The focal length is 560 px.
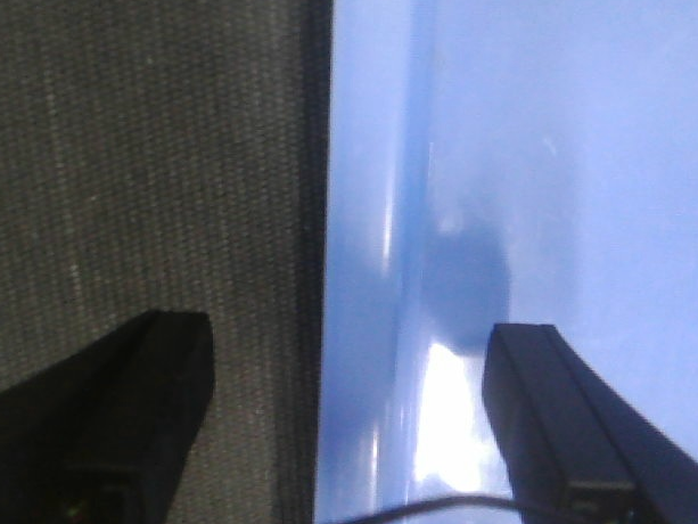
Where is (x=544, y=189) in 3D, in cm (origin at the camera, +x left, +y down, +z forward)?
(-4.8, -1.8, 13.7)

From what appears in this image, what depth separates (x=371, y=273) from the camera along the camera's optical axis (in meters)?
0.13

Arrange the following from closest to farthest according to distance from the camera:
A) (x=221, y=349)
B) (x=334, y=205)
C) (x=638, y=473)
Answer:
(x=638, y=473) → (x=334, y=205) → (x=221, y=349)

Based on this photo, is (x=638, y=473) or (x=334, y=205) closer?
(x=638, y=473)

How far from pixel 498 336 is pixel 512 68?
0.07m

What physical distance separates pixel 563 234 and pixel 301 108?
0.07 meters

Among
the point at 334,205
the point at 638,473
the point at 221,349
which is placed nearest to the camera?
the point at 638,473

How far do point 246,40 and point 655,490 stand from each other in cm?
12.3

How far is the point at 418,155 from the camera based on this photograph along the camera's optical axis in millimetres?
131

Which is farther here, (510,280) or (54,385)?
(510,280)

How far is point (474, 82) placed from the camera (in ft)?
0.44

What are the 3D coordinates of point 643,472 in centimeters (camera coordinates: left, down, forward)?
(-3.7, 2.6, 7.3)

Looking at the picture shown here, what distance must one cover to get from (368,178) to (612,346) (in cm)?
7.7

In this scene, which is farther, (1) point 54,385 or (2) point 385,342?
(2) point 385,342

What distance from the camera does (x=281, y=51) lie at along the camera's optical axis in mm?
137

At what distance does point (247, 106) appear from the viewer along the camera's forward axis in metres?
0.14

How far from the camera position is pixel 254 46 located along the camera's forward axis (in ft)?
0.45

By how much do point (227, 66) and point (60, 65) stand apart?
41mm

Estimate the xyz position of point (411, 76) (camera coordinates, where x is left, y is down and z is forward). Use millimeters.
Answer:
(-13, -39, 118)

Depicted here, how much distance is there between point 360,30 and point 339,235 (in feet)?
0.14

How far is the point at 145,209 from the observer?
0.476ft

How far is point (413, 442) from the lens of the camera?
0.474 feet

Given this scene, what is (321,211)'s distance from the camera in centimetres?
14.3
